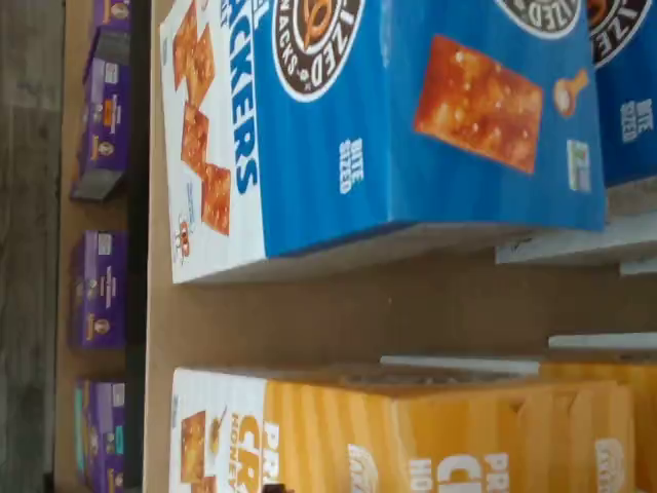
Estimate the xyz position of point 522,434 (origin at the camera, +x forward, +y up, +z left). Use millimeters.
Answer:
(140, -40, -41)

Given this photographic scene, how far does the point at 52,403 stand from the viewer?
0.942 m

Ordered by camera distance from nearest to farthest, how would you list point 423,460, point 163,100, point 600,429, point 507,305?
point 423,460
point 600,429
point 163,100
point 507,305

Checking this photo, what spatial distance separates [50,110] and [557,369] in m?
0.962

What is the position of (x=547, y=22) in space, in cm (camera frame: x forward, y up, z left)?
(16.5, 6.2, -5.6)

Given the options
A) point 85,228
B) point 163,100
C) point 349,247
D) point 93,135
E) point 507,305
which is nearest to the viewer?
point 349,247

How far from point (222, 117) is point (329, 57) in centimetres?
8.6

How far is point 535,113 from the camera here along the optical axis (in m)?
0.158

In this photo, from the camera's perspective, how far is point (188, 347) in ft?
1.073

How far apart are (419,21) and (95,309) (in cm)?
66.7

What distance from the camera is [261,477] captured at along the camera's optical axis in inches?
7.87

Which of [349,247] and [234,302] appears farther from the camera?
[234,302]

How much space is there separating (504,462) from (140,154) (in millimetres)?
288

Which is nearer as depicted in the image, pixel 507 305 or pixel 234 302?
pixel 234 302

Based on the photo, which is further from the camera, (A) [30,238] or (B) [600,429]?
(A) [30,238]

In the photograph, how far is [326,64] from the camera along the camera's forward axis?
17.4 centimetres

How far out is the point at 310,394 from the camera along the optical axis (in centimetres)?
17.3

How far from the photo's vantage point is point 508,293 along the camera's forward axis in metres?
0.432

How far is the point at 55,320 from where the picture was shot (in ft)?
3.129

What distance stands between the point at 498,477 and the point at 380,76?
0.312ft

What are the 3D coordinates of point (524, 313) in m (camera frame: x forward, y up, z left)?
(0.435, -0.039, -0.131)

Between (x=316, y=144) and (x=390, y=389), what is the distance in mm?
72

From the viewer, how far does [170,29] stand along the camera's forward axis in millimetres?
319
